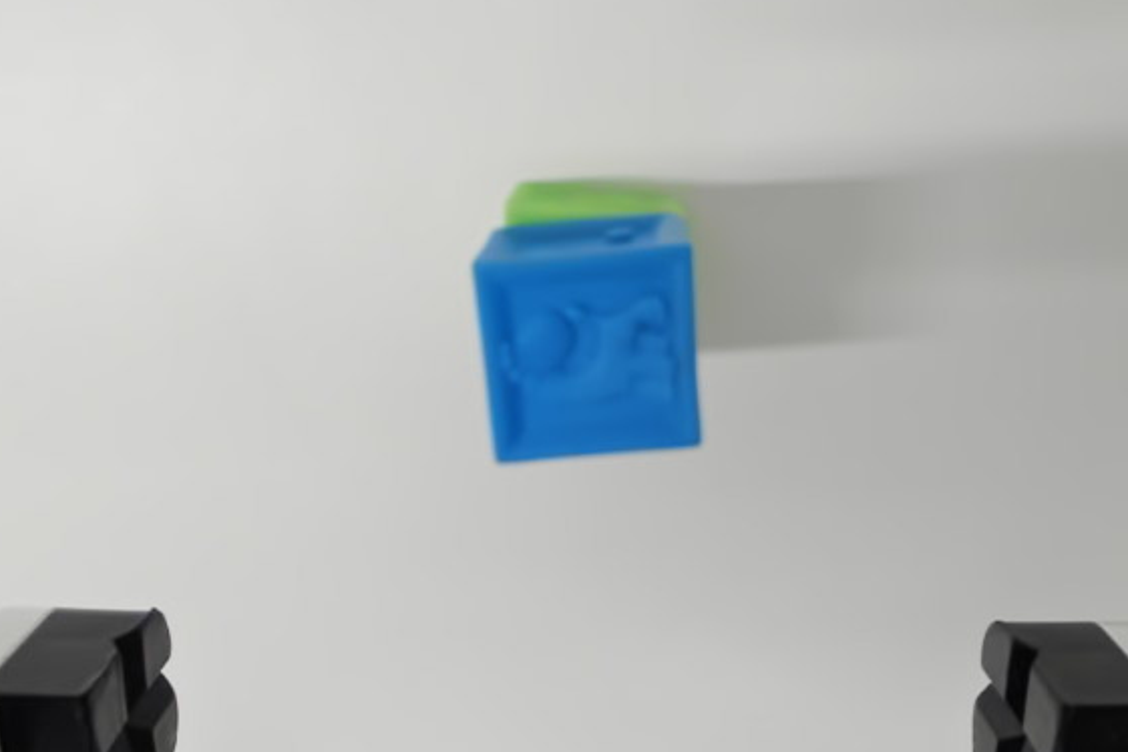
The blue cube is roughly 52 millimetres across.
